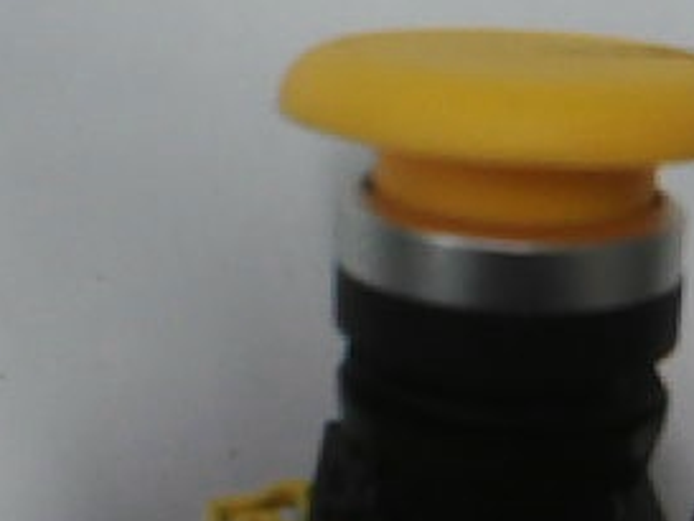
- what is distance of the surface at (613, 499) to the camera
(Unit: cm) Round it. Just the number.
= 10
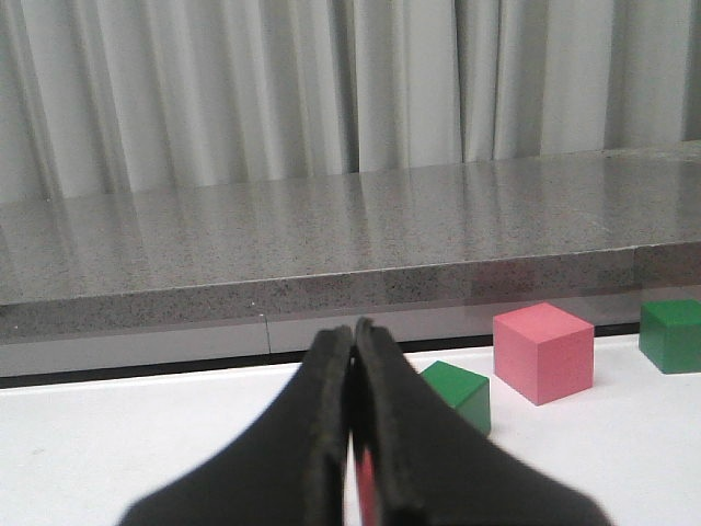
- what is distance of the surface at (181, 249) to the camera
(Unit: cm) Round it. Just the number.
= 69
